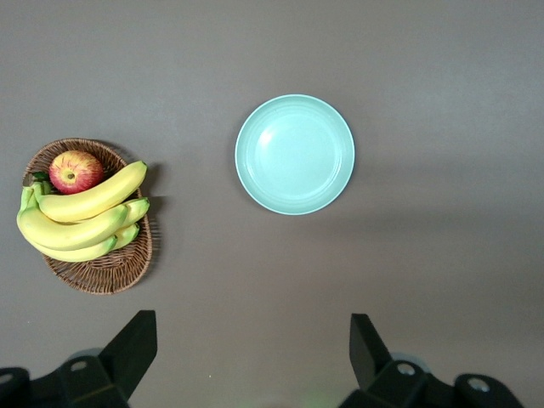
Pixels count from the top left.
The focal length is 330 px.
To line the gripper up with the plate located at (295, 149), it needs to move 0.045 m to the right.
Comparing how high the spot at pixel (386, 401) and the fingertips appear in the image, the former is lower.
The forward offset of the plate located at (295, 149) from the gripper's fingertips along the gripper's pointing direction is 0.411 m.
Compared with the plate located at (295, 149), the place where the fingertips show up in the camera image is lower.
